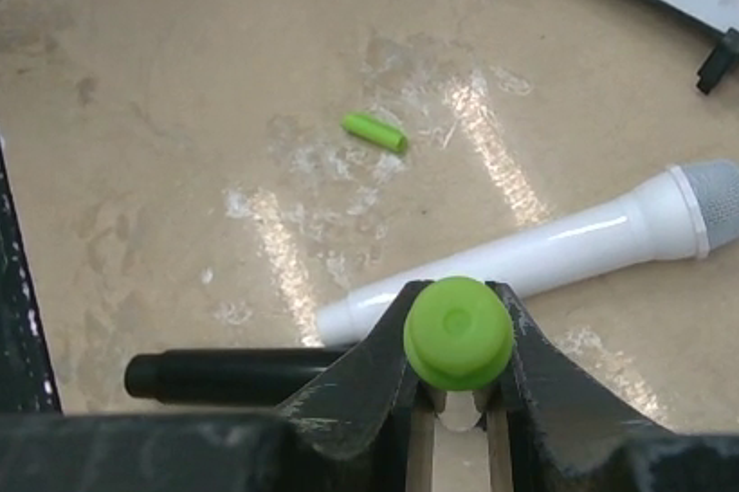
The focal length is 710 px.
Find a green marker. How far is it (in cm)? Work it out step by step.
Location: (359, 125)
Edge pixels: (345, 118), (407, 145)
Size in pixels = sqrt((407 - 345)^2 + (145 - 118)^2) = 68 px
True size ≈ 4.3 cm
Depth = focal length * true size / size in pixels = 710 * 4.3 / 68 = 44.9 cm
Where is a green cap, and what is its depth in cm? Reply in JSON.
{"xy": [460, 332], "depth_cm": 9.0}
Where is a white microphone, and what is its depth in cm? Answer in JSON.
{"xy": [693, 209], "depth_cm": 34.1}
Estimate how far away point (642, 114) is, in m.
0.416
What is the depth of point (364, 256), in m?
0.413
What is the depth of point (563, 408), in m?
0.085
